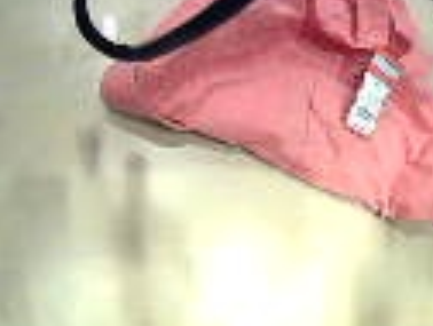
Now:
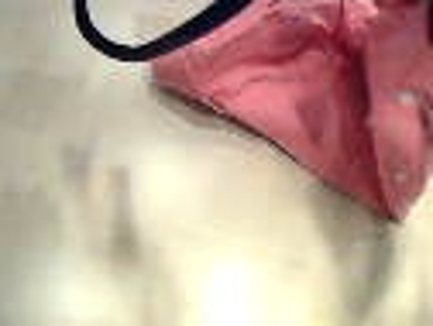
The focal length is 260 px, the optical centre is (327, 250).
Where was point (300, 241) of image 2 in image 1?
[272, 250]
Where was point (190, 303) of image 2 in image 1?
[161, 323]
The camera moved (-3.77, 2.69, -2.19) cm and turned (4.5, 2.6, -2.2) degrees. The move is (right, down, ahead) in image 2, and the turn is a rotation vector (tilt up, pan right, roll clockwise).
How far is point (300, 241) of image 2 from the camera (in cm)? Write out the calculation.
Same point in image 1: (272, 250)
Lens distortion: small
Corrected for the turn = (272, 250) rotated by (-4.5, -2.6, 2.2) degrees = (259, 268)
Disparity in x = 259 - 300 = -41 px
Pixels from centre = 259 - 327 = -68 px
Depth = (focal length * move right - pixels from centre * move ahead) / disparity = (260 * (-3.77) - (-68) * (-2.19)) / (-41) = (-980.2 - 148.92) / (-41) = -1129.12 / (-41) = 27.5 cm
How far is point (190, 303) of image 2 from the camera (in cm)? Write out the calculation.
Same point in image 1: (161, 323)
Lens distortion: too large to triangulate
Depth ~ 21.1 cm
